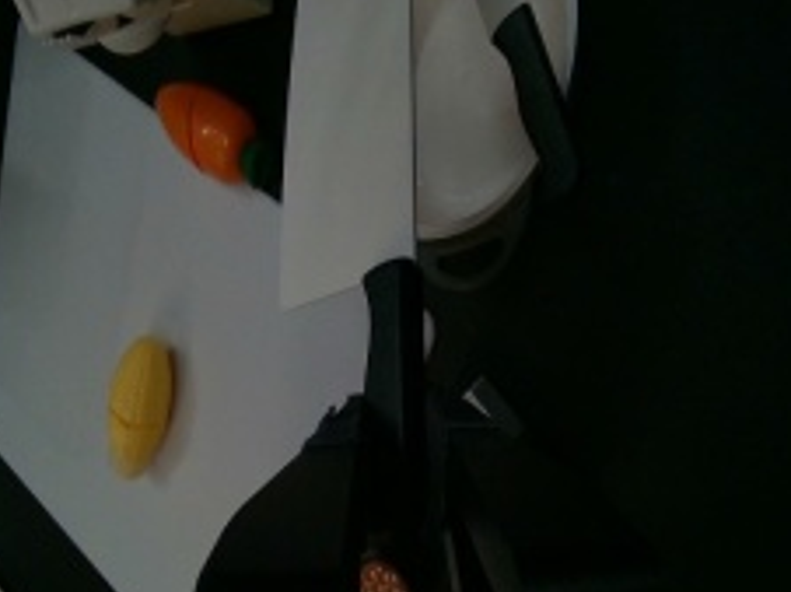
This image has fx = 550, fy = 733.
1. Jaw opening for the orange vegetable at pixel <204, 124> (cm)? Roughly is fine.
4 cm.
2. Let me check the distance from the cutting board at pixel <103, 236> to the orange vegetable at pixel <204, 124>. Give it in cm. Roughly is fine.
14 cm.
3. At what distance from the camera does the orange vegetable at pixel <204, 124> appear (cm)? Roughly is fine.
31 cm.
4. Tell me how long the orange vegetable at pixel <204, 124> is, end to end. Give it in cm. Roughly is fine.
6 cm.
